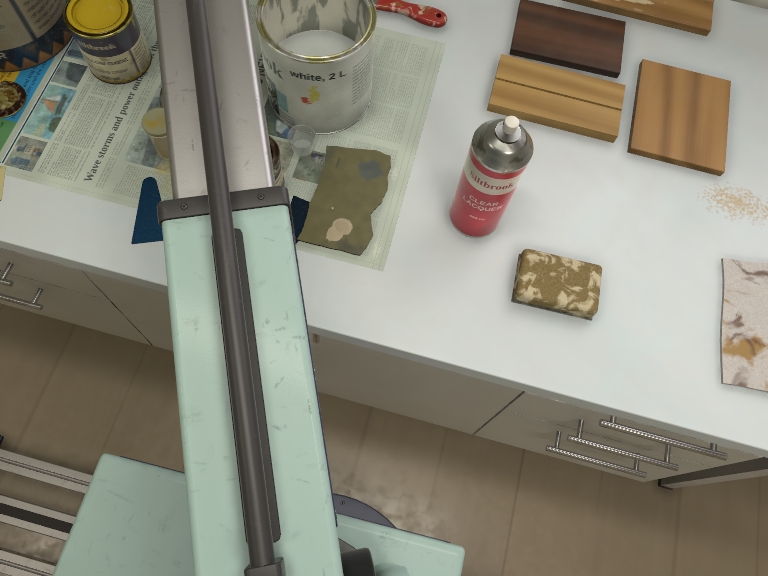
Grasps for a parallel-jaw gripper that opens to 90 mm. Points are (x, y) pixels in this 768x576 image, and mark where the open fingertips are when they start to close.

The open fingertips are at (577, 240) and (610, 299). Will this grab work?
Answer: No

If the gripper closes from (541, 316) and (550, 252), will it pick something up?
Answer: Yes

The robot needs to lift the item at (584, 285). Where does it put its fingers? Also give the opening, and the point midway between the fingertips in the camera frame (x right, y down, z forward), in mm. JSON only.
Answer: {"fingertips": [[562, 322], [568, 256]], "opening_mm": 89, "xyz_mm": [224, 1, 785]}

